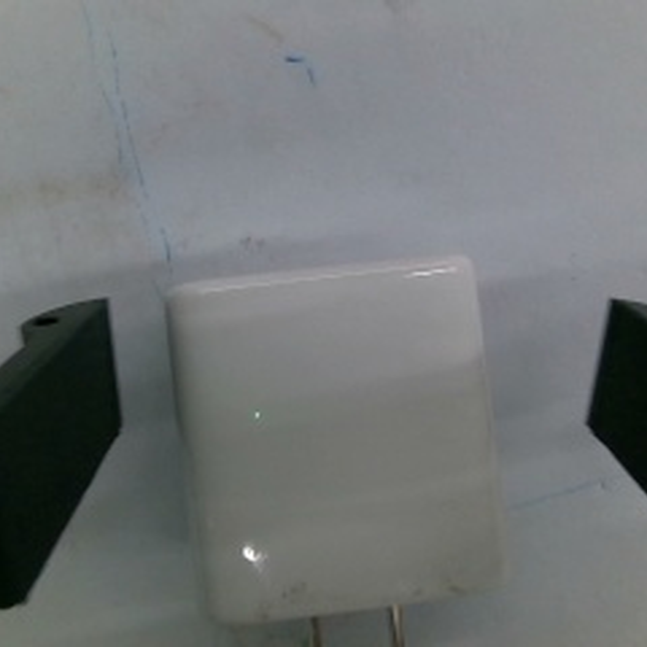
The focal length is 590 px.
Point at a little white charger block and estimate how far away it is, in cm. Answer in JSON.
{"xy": [332, 378], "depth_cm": 8.2}
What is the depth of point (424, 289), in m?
0.08
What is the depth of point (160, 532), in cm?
10.7
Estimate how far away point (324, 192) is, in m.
0.11
